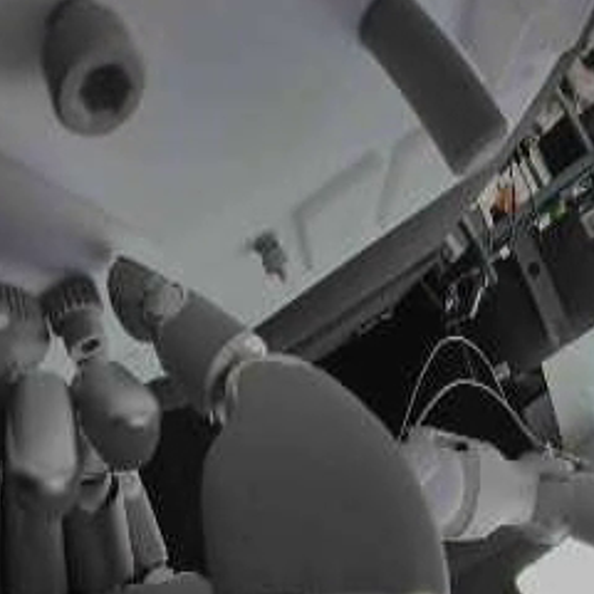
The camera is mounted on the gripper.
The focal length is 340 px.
Is the point at (337, 147) nearer to the camera than the point at (266, 236), or the other way round? Answer in a sentence.

The point at (337, 147) sits closer.

Distance of the point at (30, 25) from the lens? (Unit: millimetres) A rough figure will do. Tell me briefly.

34 mm or so.

Distance from camera: which is greater, the point at (209, 275) or the point at (102, 280)? Answer in a sentence.

The point at (209, 275) lies farther out.

How far back from the lens is the point at (236, 80)? (Unit: millimetres) A rough figure will do. Tell me briefly.

76 mm, roughly.

What's the distance from my viewpoint to the point at (278, 122)? (Unit: millimetres) A rough figure will do. Answer in a sentence.

That's 101 mm.

